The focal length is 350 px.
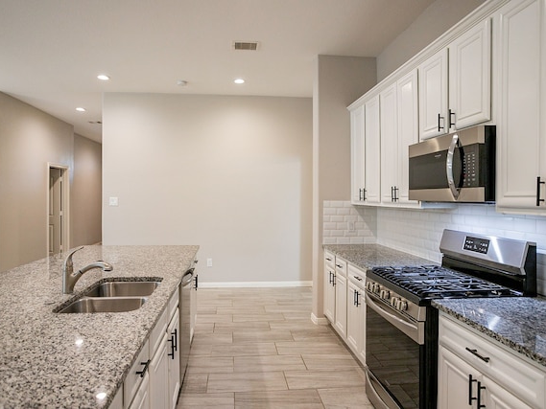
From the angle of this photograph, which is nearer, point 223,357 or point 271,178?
point 223,357

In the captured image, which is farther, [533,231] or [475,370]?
[533,231]

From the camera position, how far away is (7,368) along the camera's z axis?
1.00 meters

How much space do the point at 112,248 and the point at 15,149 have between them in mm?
3708

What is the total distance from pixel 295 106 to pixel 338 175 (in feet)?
6.83

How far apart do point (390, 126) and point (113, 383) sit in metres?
2.68

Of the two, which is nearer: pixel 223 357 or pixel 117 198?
pixel 223 357

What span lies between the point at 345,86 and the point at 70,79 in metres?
3.53

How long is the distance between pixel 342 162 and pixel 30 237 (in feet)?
18.0

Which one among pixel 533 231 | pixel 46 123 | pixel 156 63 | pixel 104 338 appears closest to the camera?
pixel 104 338

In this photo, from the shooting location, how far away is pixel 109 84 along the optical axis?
486 centimetres

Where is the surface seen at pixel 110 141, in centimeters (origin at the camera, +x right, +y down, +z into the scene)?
(-238, -93, 519)

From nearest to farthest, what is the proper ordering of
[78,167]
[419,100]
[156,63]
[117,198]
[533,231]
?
[533,231] < [419,100] < [156,63] < [117,198] < [78,167]

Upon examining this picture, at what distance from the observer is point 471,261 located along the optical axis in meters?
2.18

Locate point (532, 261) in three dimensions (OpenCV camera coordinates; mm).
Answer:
(1311, 291, 1783)

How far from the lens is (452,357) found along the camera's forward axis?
1.57m

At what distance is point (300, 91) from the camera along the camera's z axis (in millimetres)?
5156

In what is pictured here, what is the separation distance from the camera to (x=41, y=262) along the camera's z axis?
2.64 m

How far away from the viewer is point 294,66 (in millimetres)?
4172

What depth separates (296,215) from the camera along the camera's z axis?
18.0 ft

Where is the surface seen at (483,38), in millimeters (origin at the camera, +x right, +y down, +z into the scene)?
(1084, -856, 1818)

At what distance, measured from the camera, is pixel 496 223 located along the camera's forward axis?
2127 mm

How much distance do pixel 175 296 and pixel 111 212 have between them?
140 inches
